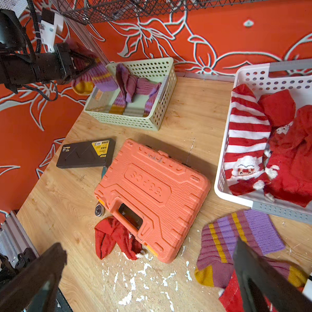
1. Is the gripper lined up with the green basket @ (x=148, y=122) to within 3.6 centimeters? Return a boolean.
False
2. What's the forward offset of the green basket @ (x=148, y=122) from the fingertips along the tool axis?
43.3 centimeters.
